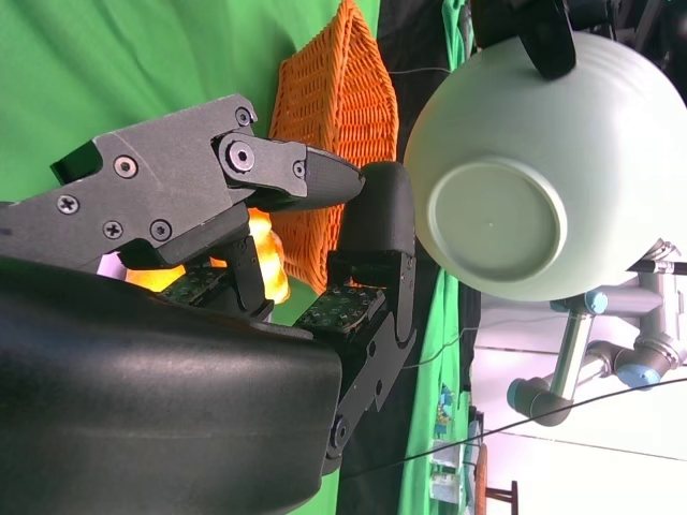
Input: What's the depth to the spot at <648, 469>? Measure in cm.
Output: 155
